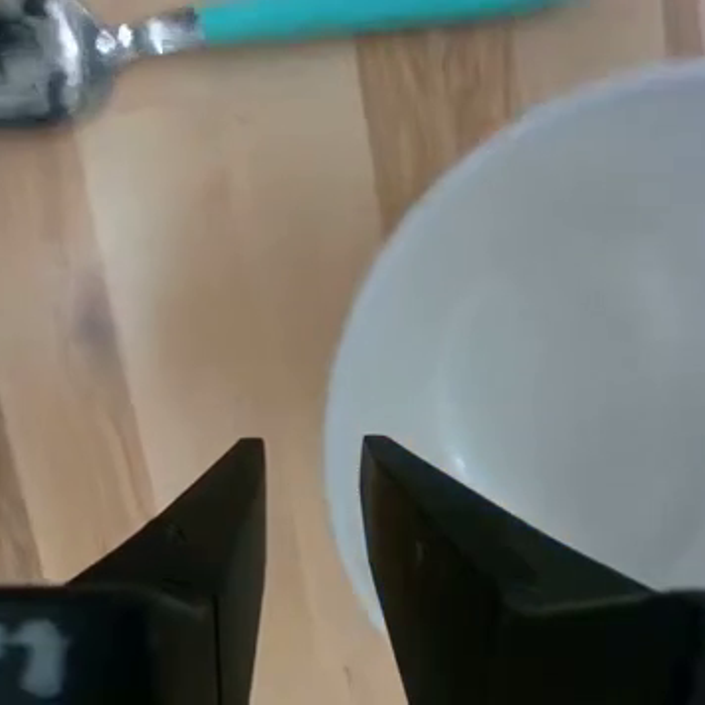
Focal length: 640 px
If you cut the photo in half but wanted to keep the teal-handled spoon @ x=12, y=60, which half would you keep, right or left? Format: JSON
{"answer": "left"}
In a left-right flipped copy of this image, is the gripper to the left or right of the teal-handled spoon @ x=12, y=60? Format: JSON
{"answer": "left"}
